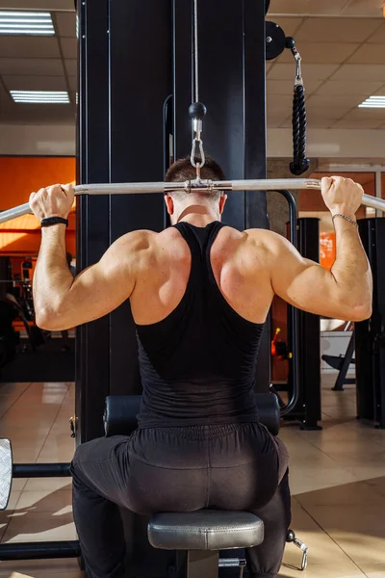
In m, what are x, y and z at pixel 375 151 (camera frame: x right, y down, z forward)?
(2.53, -1.89, 9.53)

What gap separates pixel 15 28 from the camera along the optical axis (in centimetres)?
624

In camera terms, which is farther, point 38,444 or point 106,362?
point 38,444

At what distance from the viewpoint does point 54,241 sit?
1717 millimetres

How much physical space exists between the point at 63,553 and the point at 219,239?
4.59 feet

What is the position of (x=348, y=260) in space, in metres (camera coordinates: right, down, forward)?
(0.39, -0.07, 1.73)

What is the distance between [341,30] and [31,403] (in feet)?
15.0

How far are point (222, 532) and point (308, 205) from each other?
29.0 feet

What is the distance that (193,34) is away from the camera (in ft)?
7.70

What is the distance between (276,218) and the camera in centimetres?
907

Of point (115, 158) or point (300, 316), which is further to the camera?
point (300, 316)

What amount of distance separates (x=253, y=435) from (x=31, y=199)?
82 cm

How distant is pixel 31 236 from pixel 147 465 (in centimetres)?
813

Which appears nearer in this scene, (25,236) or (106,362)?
(106,362)

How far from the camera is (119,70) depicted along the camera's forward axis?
2352 millimetres

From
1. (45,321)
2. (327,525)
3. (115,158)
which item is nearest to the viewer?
(45,321)

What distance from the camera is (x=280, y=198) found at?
9109mm

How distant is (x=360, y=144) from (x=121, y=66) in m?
7.71

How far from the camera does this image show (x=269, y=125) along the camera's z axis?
927cm

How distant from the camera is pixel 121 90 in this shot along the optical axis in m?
2.36

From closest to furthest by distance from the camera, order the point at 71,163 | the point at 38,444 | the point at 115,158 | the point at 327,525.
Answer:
the point at 115,158, the point at 327,525, the point at 38,444, the point at 71,163

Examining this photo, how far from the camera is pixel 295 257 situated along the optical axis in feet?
5.84

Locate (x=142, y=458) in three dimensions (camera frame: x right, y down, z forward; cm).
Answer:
(-12, 41, 166)
